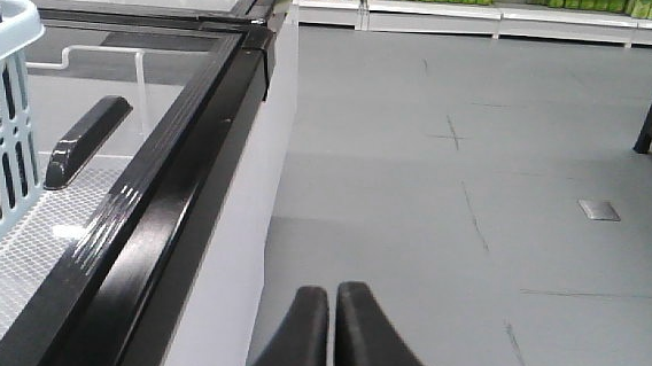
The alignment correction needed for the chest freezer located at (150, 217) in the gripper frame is 136 millimeters to the left and 117 millimeters down.
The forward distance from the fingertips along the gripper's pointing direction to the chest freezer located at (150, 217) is 302 millimeters.
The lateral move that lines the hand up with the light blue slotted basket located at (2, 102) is 222 millimeters to the left.
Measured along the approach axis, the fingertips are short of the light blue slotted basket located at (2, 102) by 289 millimeters.
